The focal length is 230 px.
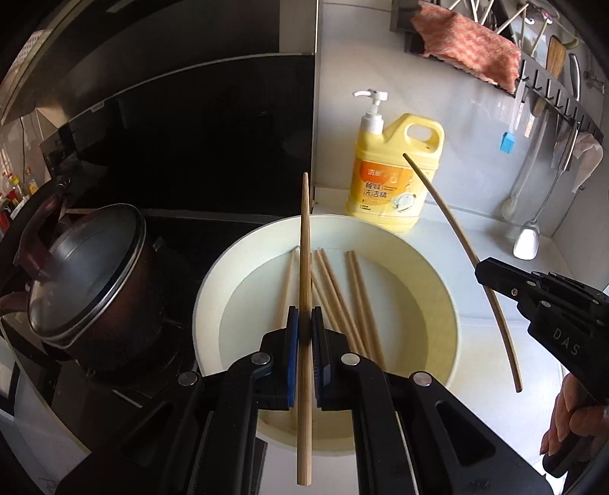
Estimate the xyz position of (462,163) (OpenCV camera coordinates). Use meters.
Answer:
(0.312, -0.181, 0.359)

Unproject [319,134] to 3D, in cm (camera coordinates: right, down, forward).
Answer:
(2.7, -21.4, 37.9)

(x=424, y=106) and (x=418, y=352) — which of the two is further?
(x=424, y=106)

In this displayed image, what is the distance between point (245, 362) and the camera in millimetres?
74

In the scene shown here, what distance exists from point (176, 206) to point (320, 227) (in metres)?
0.318

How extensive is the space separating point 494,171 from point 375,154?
0.302 meters

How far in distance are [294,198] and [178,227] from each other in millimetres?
242

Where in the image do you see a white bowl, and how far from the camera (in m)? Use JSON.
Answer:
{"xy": [449, 304], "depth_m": 0.228}

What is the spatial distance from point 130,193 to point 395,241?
0.560 meters

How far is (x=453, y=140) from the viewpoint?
0.333 meters

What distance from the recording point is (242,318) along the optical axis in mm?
270

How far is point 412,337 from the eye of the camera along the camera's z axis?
0.255m

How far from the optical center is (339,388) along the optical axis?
67mm

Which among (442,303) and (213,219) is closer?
(442,303)

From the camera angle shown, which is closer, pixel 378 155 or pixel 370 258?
pixel 378 155

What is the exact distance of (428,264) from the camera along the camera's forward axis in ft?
0.869

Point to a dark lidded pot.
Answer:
(83, 281)

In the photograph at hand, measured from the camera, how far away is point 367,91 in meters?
0.249

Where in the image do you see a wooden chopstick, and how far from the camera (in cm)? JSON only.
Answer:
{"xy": [304, 236], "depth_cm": 16.6}

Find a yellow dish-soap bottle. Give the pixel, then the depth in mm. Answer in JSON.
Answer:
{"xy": [396, 178], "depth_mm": 327}

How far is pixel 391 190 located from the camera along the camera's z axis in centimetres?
34.3
